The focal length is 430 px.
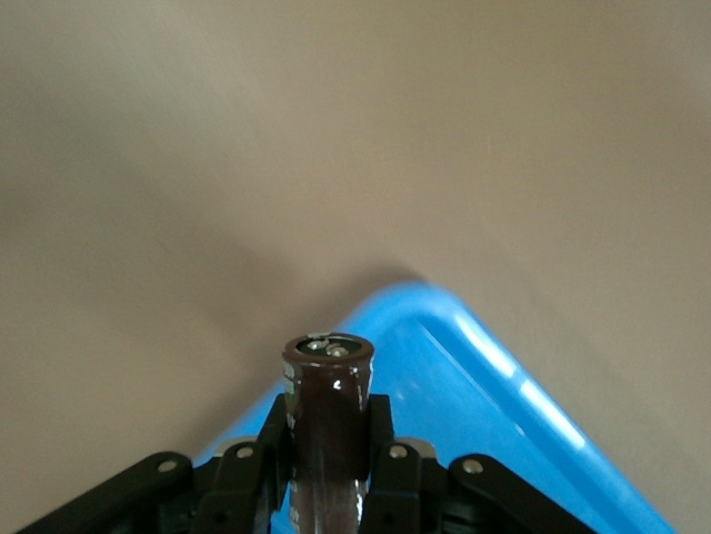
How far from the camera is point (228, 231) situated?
23.9 centimetres

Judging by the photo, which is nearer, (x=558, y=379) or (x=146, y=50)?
(x=146, y=50)

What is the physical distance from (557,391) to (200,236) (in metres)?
0.22

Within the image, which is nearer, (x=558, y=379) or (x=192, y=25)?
(x=192, y=25)

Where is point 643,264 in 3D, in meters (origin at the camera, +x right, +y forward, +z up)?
(0.165, 0.248, 0.004)

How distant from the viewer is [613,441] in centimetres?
25.5

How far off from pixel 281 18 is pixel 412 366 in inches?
8.05

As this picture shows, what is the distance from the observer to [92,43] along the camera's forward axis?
9.00 inches

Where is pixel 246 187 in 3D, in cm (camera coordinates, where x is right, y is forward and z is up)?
(-6.2, 23.7, 4.6)

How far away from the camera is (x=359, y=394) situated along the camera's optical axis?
127mm

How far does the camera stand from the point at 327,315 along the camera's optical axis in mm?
244

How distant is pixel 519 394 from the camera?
0.739ft

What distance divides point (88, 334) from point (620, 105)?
32.6cm

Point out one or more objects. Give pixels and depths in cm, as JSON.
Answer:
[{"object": "brown capacitor", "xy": [328, 406], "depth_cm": 12.3}]

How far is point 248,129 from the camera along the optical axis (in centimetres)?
23.5

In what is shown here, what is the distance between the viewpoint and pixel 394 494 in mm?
93

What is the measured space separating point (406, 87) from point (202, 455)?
237 mm
